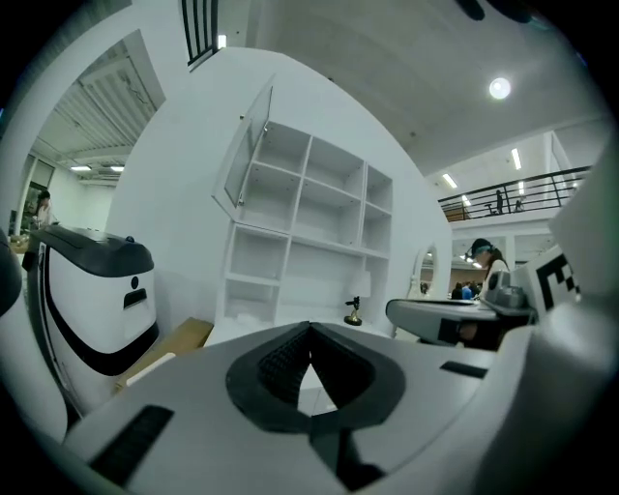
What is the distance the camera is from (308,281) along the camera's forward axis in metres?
1.00

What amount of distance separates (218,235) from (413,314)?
100.3 cm

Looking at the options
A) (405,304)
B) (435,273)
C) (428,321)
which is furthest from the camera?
(435,273)

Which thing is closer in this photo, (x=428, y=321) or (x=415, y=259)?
(x=428, y=321)

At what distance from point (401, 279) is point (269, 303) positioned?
1247mm

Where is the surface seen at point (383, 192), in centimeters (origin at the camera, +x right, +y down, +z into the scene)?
(59.1, -44.9, 105.2)

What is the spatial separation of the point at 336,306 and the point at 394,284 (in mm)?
642

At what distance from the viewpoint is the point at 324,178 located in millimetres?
1062

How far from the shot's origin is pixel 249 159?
579 millimetres

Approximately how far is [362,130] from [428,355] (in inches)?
73.52

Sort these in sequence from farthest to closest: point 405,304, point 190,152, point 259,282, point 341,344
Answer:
point 190,152, point 259,282, point 405,304, point 341,344

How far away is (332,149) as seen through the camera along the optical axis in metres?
0.86

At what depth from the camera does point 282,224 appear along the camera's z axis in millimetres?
944

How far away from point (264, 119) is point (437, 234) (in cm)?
224.7

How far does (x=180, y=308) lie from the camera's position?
2.400 feet

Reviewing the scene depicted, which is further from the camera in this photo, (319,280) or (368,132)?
(368,132)

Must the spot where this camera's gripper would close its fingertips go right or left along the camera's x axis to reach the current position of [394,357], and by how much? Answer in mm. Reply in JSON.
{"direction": "right", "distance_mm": 30}

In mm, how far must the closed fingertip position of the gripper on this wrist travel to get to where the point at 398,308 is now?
84

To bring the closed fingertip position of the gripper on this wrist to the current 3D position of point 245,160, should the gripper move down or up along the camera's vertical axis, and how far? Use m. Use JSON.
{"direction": "up", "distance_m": 0.428}

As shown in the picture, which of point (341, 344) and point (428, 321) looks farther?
point (428, 321)

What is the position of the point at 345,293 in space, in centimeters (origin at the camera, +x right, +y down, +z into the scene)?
(28.4, 34.9, 109.7)

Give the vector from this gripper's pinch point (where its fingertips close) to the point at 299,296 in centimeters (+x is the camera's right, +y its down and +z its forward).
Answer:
(-7.8, 27.6, 87.2)

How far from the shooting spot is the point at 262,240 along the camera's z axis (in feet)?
2.94

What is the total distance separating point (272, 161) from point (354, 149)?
0.81 metres

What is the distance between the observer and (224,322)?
623mm

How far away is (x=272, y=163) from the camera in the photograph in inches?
36.15

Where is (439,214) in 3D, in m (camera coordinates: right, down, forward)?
(1.865, -0.501, 1.657)
